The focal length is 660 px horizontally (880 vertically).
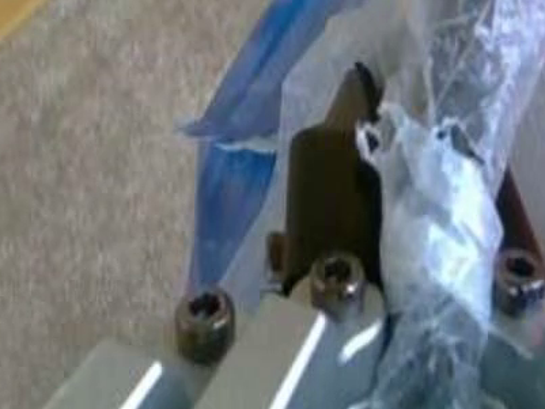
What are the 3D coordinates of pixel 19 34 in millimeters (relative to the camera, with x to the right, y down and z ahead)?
(-144, -73, 384)

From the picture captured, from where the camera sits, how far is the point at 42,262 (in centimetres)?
35.1

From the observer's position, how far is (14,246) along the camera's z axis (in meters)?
0.35

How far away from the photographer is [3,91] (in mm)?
372

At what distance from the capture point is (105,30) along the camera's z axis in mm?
396

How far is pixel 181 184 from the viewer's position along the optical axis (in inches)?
14.95

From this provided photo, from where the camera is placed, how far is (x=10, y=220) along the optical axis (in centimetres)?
35.4

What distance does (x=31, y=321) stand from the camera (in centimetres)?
34.2

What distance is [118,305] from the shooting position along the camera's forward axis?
353 millimetres

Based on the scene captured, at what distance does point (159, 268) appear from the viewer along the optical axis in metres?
0.36
